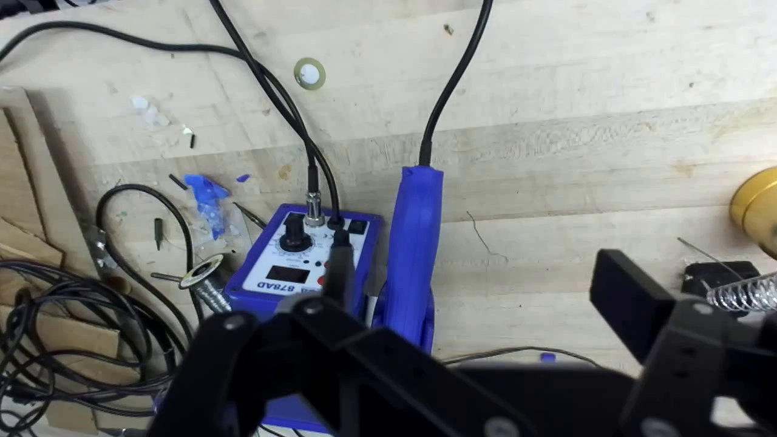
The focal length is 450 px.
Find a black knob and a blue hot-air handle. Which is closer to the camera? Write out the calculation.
Black knob: pixel (295, 240), depth ≈ 37.0 cm
Blue hot-air handle: pixel (414, 238), depth ≈ 33.0 cm
Compare the depths: 33.0 < 37.0
Closer: blue hot-air handle
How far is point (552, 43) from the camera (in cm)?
33.4
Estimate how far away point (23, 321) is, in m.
0.46
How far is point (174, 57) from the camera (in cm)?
37.6
